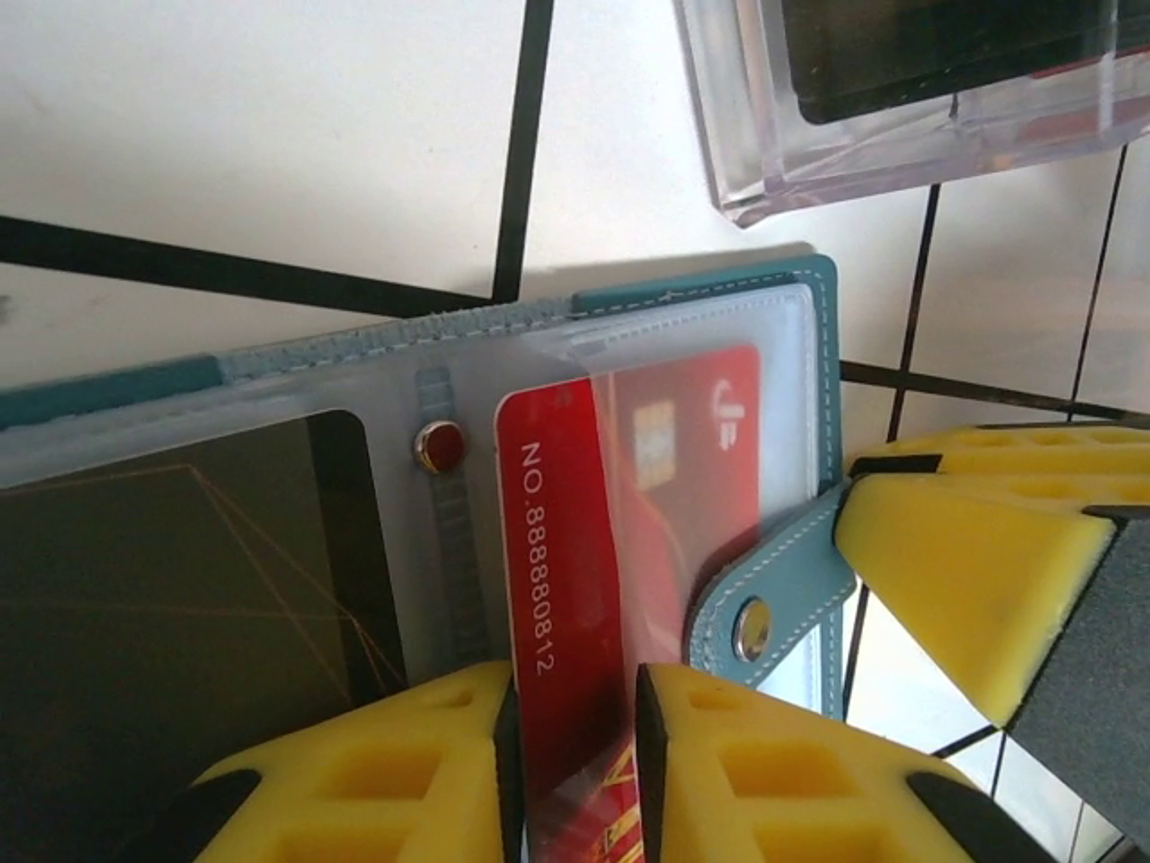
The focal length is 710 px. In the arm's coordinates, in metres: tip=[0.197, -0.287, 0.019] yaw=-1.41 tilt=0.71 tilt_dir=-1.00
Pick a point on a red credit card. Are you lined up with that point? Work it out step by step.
Red credit card: pixel (611, 522)
Where the gripper would land if lowered vertically: (582, 694)
Error right in the image ≈ 0.003 m
Error up in the image ≈ 0.024 m
Image right, in the arm's axes = (cos(yaw), sin(yaw)) = (cos(-1.41), sin(-1.41)) = (0.160, -0.987)
Image up, in the arm's axes = (-sin(yaw), cos(yaw)) = (0.987, 0.160)
Move = error right × image right + error up × image up = 0.003 × (0.160, -0.987) + 0.024 × (0.987, 0.160) = (0.024, 0.001) m
Goal = tip + move = (0.197, -0.287) + (0.024, 0.001) = (0.221, -0.286) m
Length of the move = √(0.024² + 0.001²) = 0.024 m
Lined up (within 0.02 m)? 0.024 ≥ 0.02, so no
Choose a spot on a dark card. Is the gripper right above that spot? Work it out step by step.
Dark card: pixel (182, 613)
Where the gripper would land if lowered vertically: (582, 694)
Error right in the image ≈ -0.044 m
Error up in the image ≈ 0.022 m
Image right, in the arm's axes = (cos(yaw), sin(yaw)) = (cos(-1.41), sin(-1.41)) = (0.160, -0.987)
Image up, in the arm's axes = (-sin(yaw), cos(yaw)) = (0.987, 0.160)
Move = error right × image right + error up × image up = -0.044 × (0.160, -0.987) + 0.022 × (0.987, 0.160) = (0.015, 0.047) m
Goal = tip + move = (0.197, -0.287) + (0.015, 0.047) = (0.212, -0.240) m
Length of the move = √(0.015² + 0.047²) = 0.049 m
Lined up (within 0.02 m)? 0.049 ≥ 0.02, so no
